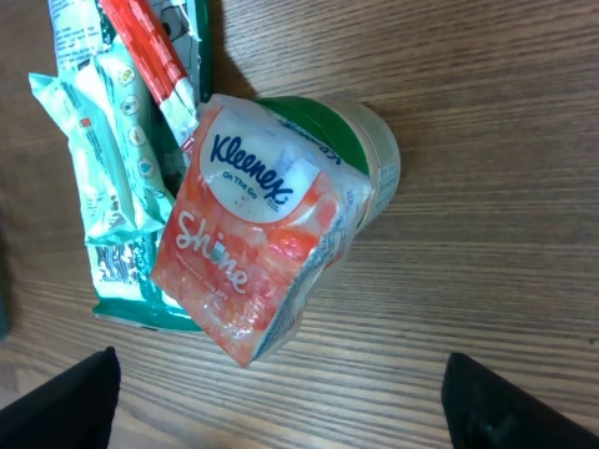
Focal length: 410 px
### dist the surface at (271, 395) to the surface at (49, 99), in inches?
roughly 9.7 inches

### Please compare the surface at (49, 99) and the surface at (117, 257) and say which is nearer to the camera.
the surface at (49, 99)

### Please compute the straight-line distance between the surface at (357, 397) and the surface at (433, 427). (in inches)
roughly 1.8 inches

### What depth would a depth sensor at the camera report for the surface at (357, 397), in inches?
roughly 10.0 inches

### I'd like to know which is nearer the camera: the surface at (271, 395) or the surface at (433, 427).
the surface at (433, 427)

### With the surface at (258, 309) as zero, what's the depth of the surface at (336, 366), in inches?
roughly 5.2 inches

